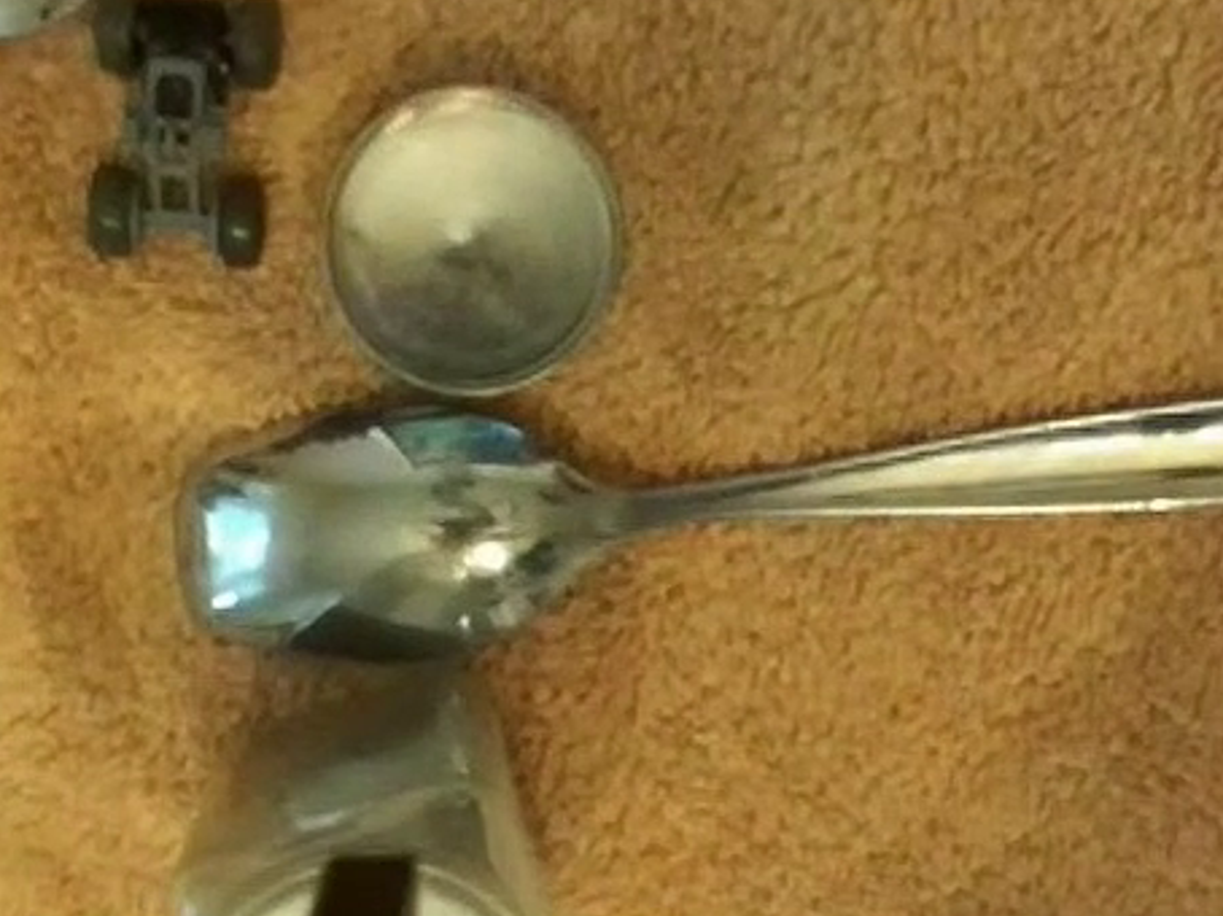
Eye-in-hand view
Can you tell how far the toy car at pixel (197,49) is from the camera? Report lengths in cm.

Approximately 27.7 cm.

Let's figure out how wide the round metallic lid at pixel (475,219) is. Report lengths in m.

Approximately 0.044 m.

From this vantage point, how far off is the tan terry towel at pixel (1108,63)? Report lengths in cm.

Approximately 29.9 cm.

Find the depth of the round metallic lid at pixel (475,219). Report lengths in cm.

Approximately 29.3 cm.

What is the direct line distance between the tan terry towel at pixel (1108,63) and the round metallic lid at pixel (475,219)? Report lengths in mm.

Approximately 99 mm.

